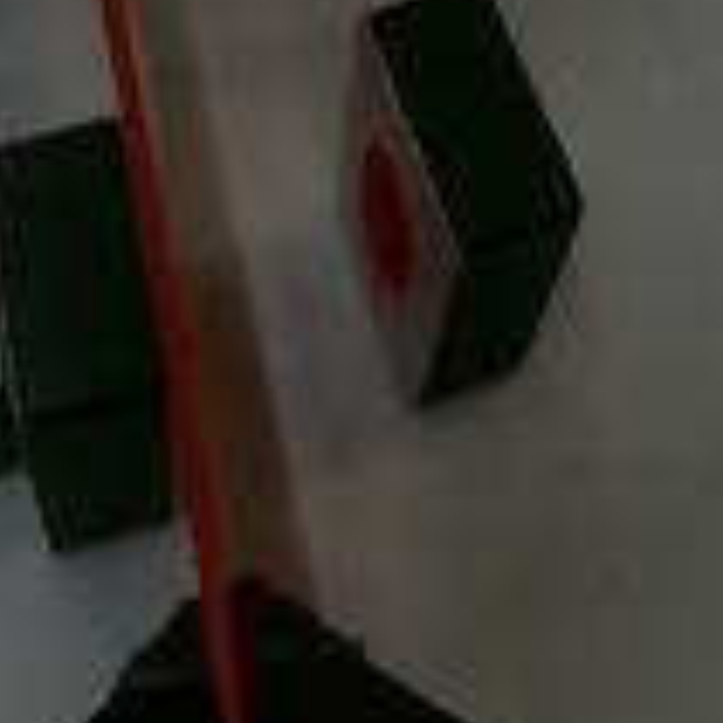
Looking through the camera, pixel (72, 368) is about 135 millimetres away.
Relative to the camera, pixel (92, 485) sits at a depth of 148 millimetres.
In the real scene, pixel (451, 409) and pixel (588, 203) are separated by 42 millimetres, point to point.
Of the pair pixel (65, 361) and pixel (237, 395), the one farther out is pixel (237, 395).
Looking at pixel (588, 203) and pixel (533, 196), the camera sits closer to pixel (533, 196).
The distance from the camera to pixel (451, 409) is 180 millimetres.
Taking depth into account, pixel (65, 361) and pixel (533, 196) are 66 millimetres apart.
